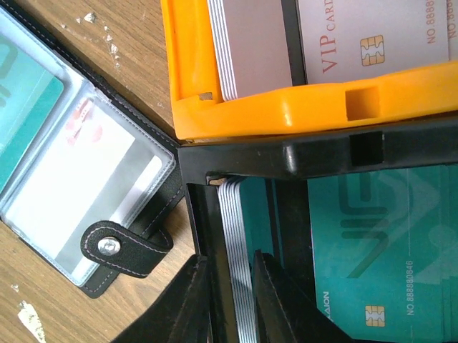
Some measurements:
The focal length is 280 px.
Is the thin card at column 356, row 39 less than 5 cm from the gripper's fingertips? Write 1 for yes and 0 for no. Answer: 0
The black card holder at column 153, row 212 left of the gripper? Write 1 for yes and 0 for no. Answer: 1
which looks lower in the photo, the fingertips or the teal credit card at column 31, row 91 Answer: the fingertips
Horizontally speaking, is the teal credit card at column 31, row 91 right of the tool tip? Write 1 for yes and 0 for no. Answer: 0
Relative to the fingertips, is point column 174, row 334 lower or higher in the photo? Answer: lower
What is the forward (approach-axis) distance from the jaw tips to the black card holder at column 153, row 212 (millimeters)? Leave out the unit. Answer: 51
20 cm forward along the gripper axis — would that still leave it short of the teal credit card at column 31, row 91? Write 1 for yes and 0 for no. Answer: 0
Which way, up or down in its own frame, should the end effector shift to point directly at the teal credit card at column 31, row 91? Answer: up
